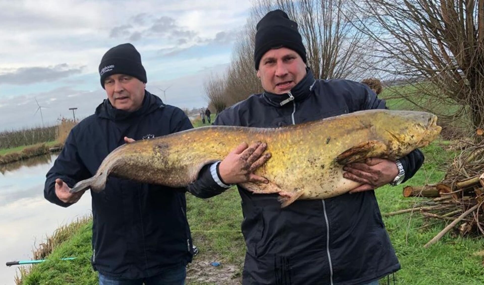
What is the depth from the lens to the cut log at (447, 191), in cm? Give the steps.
Opposite edges: (436, 188), (458, 192)
Physical span across the view ≈ 32.9 cm
Span in pixels = √((458 - 436)² + (192 - 188)²) = 22 px
Focal length ≈ 380 px
Distance from the camera = focal length · physical span / span in pixels = 380 · 32.9 / 22 = 568.3 cm
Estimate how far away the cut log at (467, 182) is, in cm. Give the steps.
Opposite edges: (455, 186), (479, 179)
Physical span across the view ≈ 34.3 cm
Span in pixels = √((479 - 455)² + (186 - 179)²) = 25 px
Distance from the camera = focal length · physical span / span in pixels = 380 · 34.3 / 25 = 521.4 cm
